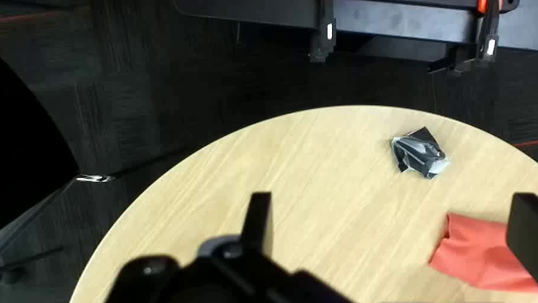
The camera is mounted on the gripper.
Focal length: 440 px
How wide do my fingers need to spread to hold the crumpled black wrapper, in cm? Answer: About 6.3 cm, judging by the image.
